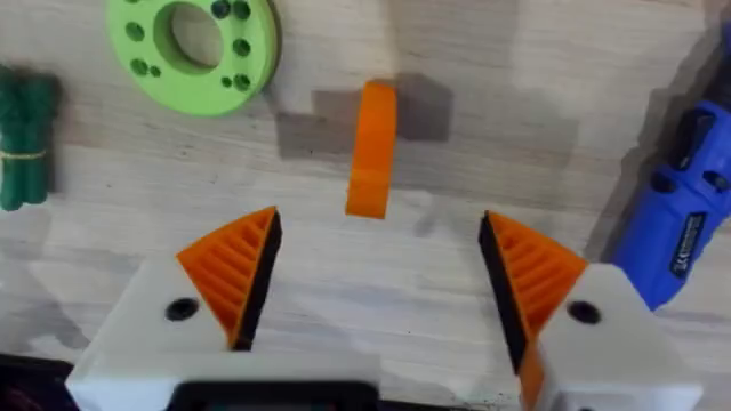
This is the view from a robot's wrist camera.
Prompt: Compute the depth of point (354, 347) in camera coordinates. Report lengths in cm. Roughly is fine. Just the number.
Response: 38

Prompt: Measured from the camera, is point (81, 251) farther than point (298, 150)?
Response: Yes.

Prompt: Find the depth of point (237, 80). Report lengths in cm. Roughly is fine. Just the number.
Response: 24

